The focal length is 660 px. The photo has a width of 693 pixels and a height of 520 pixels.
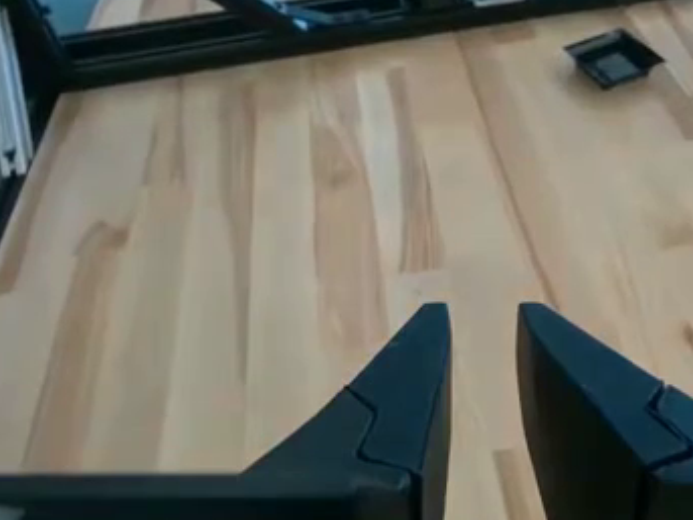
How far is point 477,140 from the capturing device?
50.2cm

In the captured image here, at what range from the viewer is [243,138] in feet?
1.813

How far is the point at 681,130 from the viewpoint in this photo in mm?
469

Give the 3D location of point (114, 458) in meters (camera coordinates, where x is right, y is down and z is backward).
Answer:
(-0.124, 0.107, -0.383)

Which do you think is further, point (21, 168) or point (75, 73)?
point (75, 73)

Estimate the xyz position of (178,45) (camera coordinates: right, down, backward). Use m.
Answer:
(-0.157, -0.204, -0.642)

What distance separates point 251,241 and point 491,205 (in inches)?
6.69

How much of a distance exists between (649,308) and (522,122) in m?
0.195

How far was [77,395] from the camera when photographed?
1.361 ft

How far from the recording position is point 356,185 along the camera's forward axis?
19.39 inches

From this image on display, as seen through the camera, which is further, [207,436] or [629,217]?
[629,217]

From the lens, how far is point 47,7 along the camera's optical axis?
601 millimetres

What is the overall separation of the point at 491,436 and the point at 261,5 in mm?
426

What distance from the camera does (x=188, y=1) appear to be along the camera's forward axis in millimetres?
708

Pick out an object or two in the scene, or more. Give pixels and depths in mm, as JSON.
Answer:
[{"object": "small flat square plate", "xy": [615, 59], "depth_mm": 524}]

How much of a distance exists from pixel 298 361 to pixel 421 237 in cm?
11.8

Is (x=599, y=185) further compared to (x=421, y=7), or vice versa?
(x=421, y=7)

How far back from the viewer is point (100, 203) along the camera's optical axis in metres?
0.527
